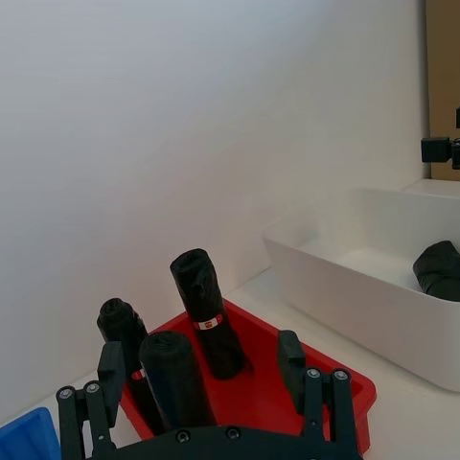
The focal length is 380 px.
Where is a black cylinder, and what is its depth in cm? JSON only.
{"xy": [193, 268], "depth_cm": 39.3}
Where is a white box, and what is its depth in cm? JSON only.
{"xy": [343, 253], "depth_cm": 61.5}
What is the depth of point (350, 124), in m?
0.709
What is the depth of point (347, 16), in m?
0.661
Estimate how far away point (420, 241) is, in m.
0.522
